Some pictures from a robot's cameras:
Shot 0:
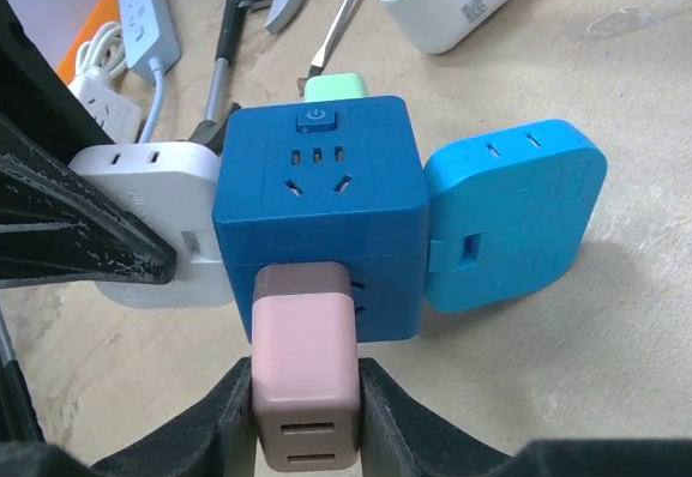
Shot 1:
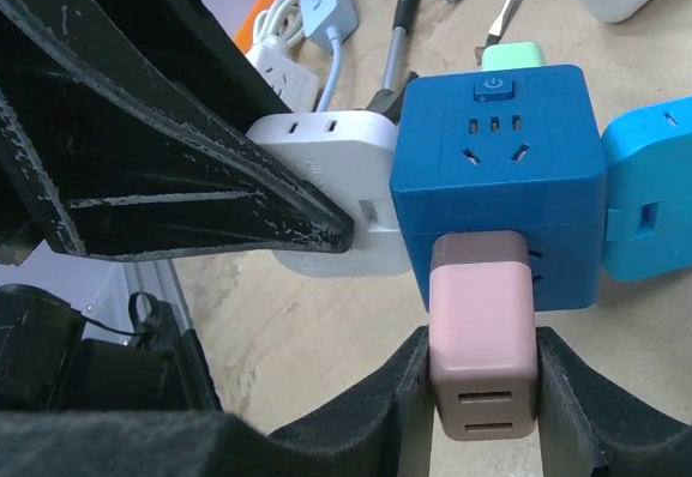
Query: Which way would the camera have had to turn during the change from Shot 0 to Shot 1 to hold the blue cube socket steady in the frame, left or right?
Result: right
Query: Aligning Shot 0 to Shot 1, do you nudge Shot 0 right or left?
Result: right
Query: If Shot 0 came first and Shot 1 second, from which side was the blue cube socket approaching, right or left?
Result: left
